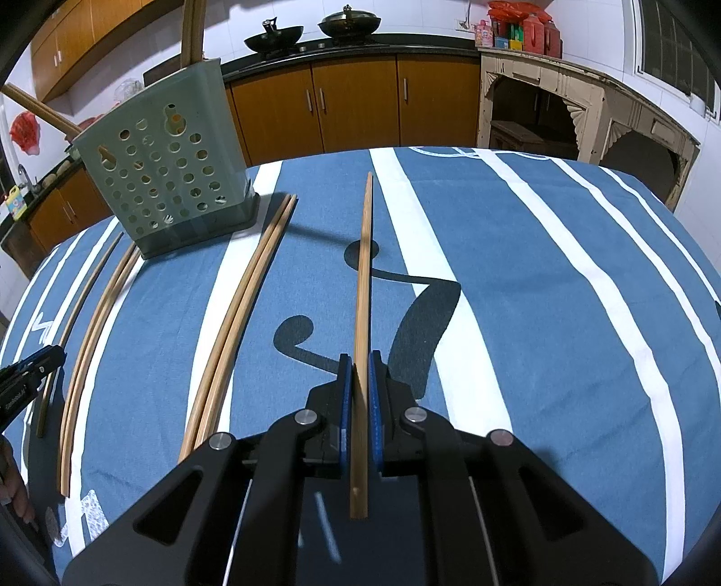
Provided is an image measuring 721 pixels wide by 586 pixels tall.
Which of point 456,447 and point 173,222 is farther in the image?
point 173,222

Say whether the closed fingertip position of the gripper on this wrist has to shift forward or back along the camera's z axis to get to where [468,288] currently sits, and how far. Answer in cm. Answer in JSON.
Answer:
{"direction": "forward", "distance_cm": 3.0}

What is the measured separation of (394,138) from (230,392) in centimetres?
139.3

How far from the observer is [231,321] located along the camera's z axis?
154 millimetres

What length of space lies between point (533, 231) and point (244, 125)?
1360 mm

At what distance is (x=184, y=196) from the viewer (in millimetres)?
182

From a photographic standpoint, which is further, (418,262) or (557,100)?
(557,100)

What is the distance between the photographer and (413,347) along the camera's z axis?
0.450 feet

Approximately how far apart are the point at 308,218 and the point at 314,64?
1.18 meters

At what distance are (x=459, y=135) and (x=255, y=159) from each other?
1.06 metres

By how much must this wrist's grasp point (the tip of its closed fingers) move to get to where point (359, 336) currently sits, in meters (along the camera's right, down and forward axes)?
(-0.001, -0.015, 0.010)

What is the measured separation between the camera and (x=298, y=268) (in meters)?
0.18

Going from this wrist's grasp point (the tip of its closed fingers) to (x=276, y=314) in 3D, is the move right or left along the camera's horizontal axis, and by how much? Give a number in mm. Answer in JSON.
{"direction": "left", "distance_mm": 50}

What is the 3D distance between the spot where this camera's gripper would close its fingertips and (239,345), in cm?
7.1

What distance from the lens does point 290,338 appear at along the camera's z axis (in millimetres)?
146

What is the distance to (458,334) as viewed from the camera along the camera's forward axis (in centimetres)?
14.0

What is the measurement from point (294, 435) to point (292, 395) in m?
0.06

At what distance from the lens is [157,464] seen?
97mm

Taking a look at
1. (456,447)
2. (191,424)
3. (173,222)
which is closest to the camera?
(456,447)

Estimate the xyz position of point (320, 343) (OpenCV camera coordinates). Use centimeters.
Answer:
(-2.1, 2.7, 14.3)

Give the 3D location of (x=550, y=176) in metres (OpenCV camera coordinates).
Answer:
(0.233, -0.142, 0.260)

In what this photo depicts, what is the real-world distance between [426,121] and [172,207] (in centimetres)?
133.1

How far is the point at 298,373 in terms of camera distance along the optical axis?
13.3 centimetres

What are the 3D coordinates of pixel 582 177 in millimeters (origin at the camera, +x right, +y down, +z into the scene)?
(306, -158, 266)

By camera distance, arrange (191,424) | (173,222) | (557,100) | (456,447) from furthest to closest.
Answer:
1. (557,100)
2. (173,222)
3. (191,424)
4. (456,447)

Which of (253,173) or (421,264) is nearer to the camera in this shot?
(421,264)

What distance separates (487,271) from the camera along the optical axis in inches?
6.58
